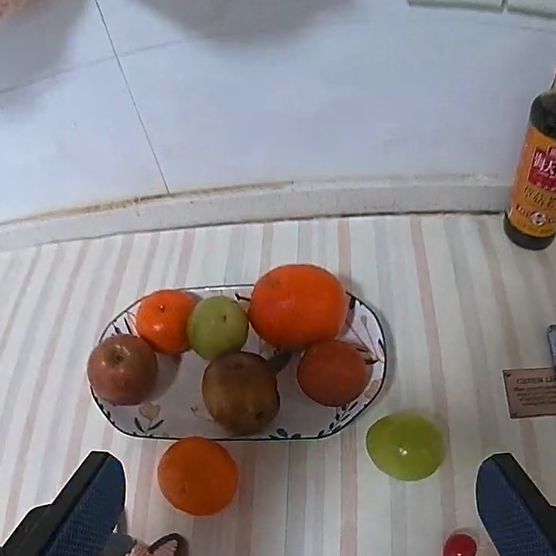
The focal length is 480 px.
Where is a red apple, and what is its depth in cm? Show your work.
Position in the image: (123, 368)
Opposite edges: (122, 334), (122, 404)
Apparent span = 404 - 334 = 70 px
True span ≈ 6.1 cm
Distance from the camera = focal length * true span / apparent span = 480 * 6.1 / 70 = 41.8 cm
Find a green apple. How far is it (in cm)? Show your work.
Position in the image: (217, 326)
Opposite edges: (188, 337), (245, 314)
Apparent span = sqrt((245 - 188)^2 + (337 - 314)^2) = 61 px
True span ≈ 5.5 cm
Distance from the camera = focal length * true span / apparent span = 480 * 5.5 / 61 = 43.3 cm
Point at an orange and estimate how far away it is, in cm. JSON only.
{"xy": [196, 472], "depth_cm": 34.9}
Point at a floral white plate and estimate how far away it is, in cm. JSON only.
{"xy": [175, 413], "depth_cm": 42.5}
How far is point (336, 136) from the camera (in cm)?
46.8
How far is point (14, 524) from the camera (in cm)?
38.3
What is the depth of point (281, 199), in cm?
52.9
